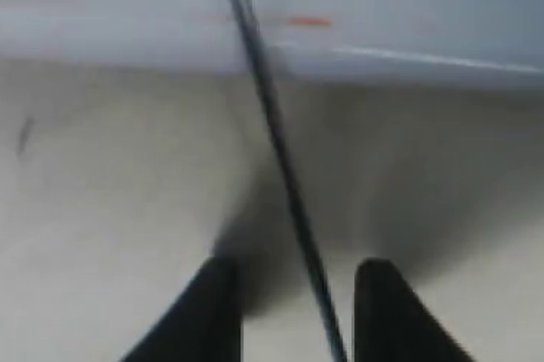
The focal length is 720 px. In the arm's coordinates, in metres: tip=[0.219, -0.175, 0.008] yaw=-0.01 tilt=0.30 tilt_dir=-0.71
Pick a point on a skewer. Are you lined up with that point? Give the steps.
Skewer: pixel (269, 108)
Spot straight below the gripper: (291, 276)
Offset right in the picture ≈ -0.003 m
Offset up in the picture ≈ 0.034 m
Picture right, in the arm's axes = (cos(yaw), sin(yaw)) = (cos(-0.01), sin(-0.01)) = (1.000, -0.010)
Picture up, in the arm's axes = (-sin(yaw), cos(yaw)) = (0.010, 1.000)
Move = offset right * picture right + offset up * picture up = -0.003 * (1.000, -0.010) + 0.034 * (0.010, 1.000) = (-0.003, 0.034) m
Goal = tip + move = (0.219, -0.175) + (-0.003, 0.034) = (0.216, -0.141) m
Distance to move = sqrt((-0.003)^2 + 0.034^2) = 0.034 m
Lined up (within 0.02 m)? 0.034 >= 0.02, so no
